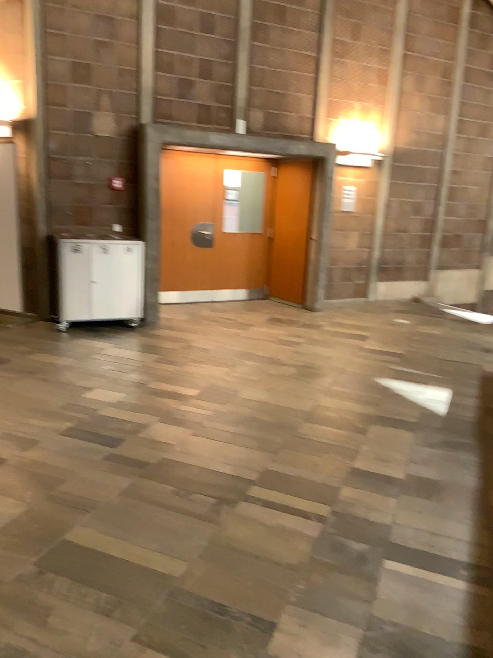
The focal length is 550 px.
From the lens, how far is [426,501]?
294cm

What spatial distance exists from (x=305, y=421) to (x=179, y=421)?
0.89m

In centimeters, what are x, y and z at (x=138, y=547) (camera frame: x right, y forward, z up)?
(-47, 242, -100)

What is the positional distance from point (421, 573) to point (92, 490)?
1.64 meters

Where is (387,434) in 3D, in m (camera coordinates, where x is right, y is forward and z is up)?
(0.97, 3.73, -0.77)

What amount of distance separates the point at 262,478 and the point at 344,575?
851 millimetres

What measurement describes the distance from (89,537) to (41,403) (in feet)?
5.70

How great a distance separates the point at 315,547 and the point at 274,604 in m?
0.43

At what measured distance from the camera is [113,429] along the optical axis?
3.60 meters

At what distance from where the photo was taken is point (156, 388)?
14.5 feet

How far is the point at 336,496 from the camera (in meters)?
2.93

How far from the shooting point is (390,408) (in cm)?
419

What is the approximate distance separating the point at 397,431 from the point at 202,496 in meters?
1.58

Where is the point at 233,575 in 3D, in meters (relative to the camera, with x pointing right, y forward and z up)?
(-0.05, 2.28, -1.06)

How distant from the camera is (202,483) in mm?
2986

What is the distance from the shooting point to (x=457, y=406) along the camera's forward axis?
4320 mm

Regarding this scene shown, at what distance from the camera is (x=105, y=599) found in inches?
83.3

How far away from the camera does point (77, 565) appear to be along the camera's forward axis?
2.29m
